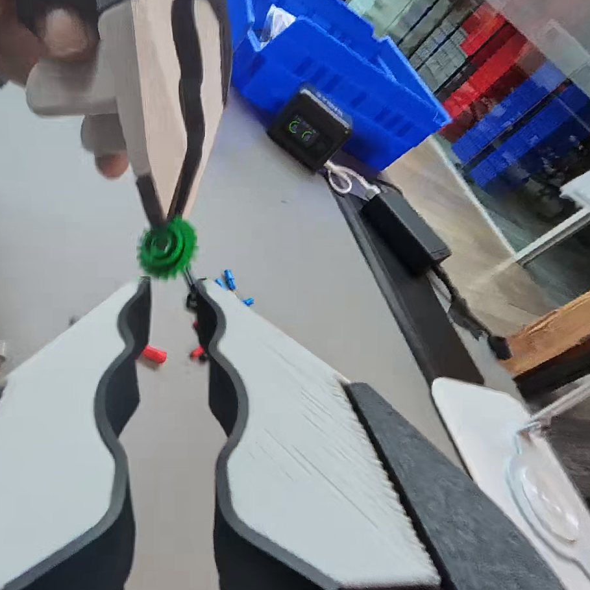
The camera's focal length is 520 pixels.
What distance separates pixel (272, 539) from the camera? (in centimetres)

6.7

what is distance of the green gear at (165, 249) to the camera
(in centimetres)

16.6

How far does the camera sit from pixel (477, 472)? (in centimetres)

44.2

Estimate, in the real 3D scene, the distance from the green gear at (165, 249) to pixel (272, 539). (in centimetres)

11.6

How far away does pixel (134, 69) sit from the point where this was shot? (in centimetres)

15.8

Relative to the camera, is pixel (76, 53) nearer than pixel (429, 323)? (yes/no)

Yes.

